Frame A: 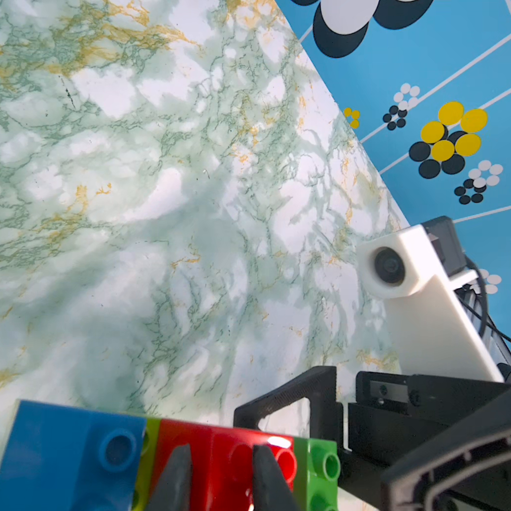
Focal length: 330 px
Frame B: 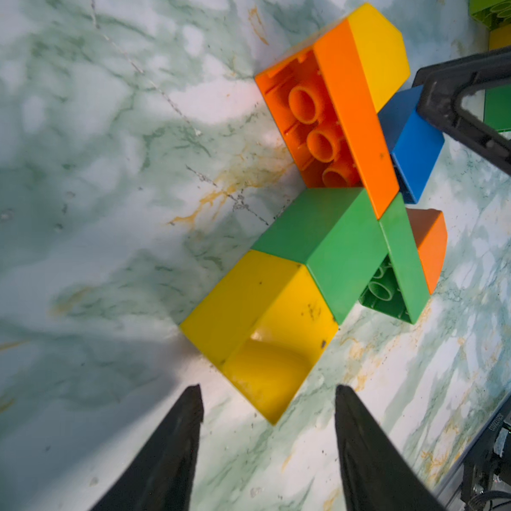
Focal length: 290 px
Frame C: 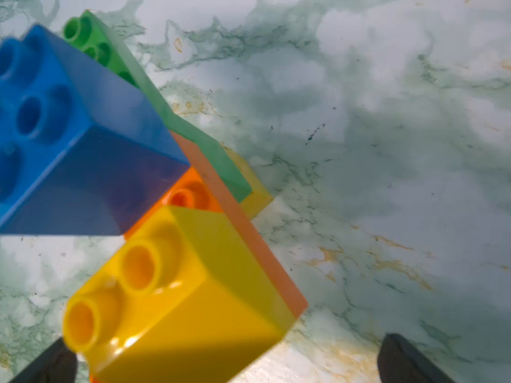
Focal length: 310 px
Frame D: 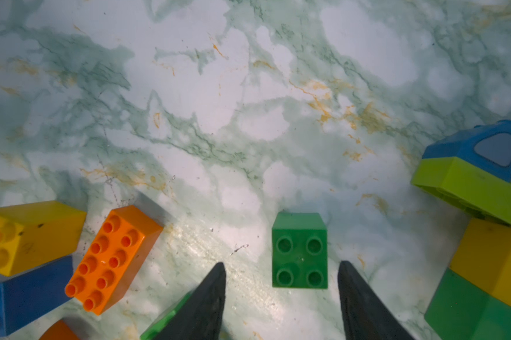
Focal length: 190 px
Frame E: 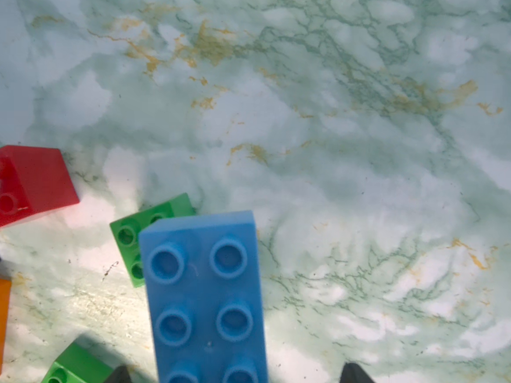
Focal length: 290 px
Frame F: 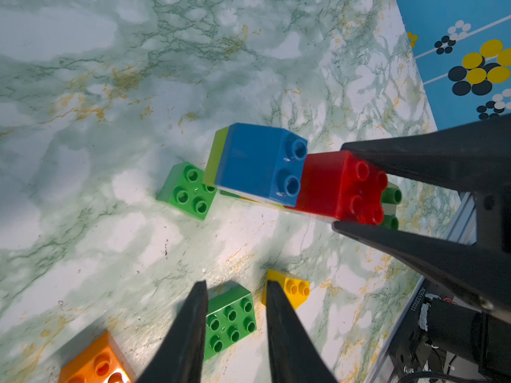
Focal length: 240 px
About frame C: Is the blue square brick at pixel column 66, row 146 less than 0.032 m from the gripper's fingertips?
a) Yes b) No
b
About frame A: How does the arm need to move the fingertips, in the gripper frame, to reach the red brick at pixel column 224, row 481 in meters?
0.003 m to the right, then 0.001 m down, then 0.004 m back
